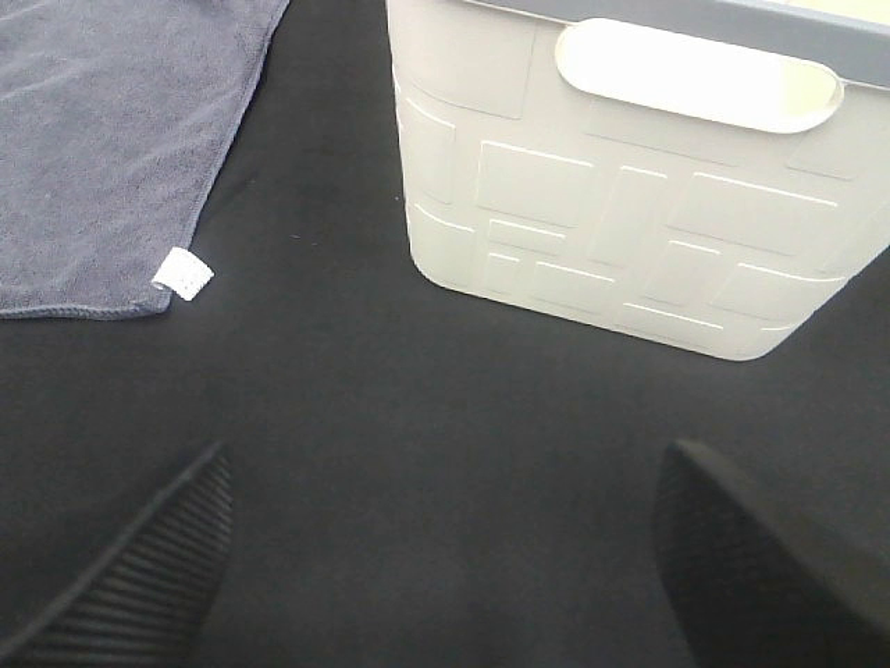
Input: pointing line of jaws within 40 millimeters of the cream basket at (626,209)
Output: Nope
Input: Give me the depth of the cream basket at (626,209).
Output: 293 millimeters
